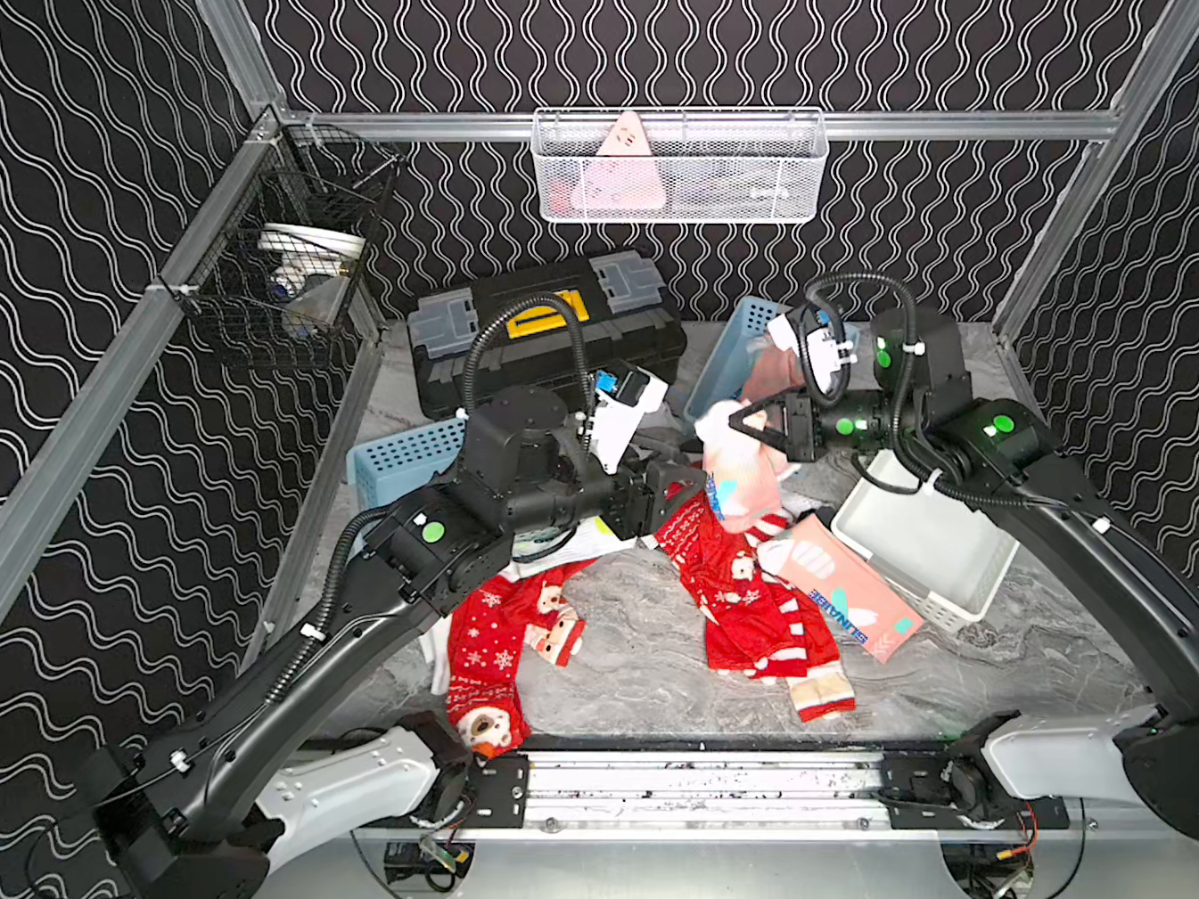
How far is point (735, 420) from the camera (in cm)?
68.2
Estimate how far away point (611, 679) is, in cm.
84.5
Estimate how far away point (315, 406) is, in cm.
108.5
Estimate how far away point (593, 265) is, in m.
1.062
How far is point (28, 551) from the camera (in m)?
0.545
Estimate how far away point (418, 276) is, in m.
1.189
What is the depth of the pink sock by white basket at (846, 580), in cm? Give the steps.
Opposite edges: (824, 608), (867, 552)
True span ≈ 9.6 cm
Span in pixels = √((867 − 824)² + (608 − 552)²) = 71 px
Focal length ≈ 670 px
Distance = focal length × true span / span in pixels = 670 × 9.6 / 71 = 90.6 cm
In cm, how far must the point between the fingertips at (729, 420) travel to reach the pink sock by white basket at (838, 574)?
31.5
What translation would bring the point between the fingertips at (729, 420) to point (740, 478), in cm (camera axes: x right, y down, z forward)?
1.5, 6.5, 2.8
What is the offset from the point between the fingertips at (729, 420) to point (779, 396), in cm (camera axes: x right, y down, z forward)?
4.1, -2.5, -5.6
